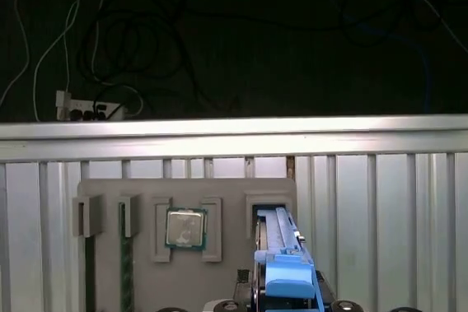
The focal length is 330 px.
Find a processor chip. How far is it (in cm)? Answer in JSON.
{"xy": [185, 222], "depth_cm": 29.6}
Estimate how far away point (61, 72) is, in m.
1.14
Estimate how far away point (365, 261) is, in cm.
32.2
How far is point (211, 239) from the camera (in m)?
0.30
